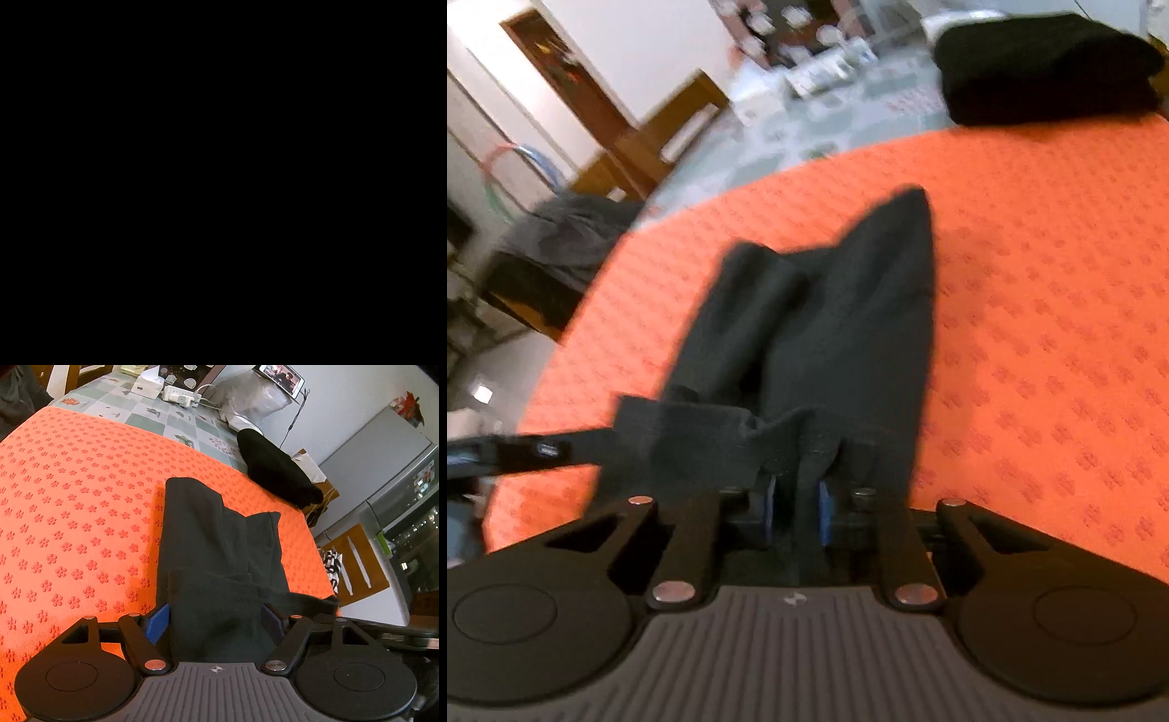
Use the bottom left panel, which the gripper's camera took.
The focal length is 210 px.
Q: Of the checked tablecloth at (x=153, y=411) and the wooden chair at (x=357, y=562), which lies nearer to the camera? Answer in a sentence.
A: Weighing the checked tablecloth at (x=153, y=411) against the wooden chair at (x=357, y=562) for camera distance, the nearer is the checked tablecloth.
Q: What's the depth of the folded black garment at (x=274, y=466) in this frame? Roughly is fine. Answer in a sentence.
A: Looking through the camera, the folded black garment at (x=274, y=466) is about 48 cm away.
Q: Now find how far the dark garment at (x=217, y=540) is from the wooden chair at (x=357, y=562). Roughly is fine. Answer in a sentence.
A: The straight-line distance between the wooden chair at (x=357, y=562) and the dark garment at (x=217, y=540) is 103 cm.
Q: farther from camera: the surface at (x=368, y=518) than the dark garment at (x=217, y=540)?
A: yep
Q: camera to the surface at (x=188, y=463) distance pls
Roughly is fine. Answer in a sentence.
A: The camera is separated from the surface at (x=188, y=463) by 38 cm.
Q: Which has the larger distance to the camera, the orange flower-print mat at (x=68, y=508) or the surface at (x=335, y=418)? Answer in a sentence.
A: Of the orange flower-print mat at (x=68, y=508) and the surface at (x=335, y=418), the one farther from the camera is the surface at (x=335, y=418).
